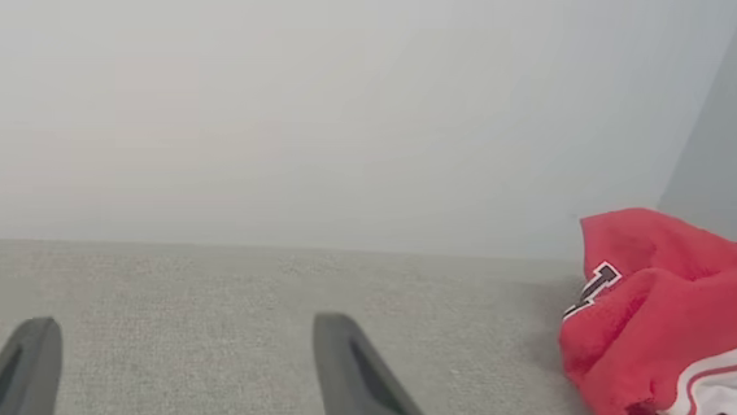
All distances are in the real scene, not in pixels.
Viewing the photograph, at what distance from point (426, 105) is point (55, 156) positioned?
41.5cm

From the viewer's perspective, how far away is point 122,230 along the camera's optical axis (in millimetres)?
704

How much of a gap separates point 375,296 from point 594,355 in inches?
5.09

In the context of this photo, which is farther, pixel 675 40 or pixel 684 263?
pixel 675 40

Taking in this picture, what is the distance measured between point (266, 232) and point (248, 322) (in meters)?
0.384

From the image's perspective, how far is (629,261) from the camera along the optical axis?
0.421 meters

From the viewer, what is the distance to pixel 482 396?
35.9 centimetres

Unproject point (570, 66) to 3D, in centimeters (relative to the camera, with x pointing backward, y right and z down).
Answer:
(-78.8, 21.4, -15.5)

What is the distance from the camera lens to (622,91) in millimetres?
823

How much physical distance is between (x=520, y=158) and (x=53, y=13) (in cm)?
54.8

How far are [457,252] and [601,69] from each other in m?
0.259

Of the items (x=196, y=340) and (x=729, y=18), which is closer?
(x=196, y=340)

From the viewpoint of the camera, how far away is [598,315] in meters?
0.378

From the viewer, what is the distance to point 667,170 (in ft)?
2.928

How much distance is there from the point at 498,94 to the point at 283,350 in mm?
496

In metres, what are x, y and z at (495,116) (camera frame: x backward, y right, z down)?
(-0.785, 0.136, -0.103)

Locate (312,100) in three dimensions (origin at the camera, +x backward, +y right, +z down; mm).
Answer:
(-709, -62, -117)

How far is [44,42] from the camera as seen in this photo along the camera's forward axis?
1.952 feet

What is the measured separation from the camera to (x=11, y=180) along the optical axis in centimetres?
64.1

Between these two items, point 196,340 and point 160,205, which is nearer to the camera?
point 196,340

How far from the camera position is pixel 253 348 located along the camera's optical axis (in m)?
0.360
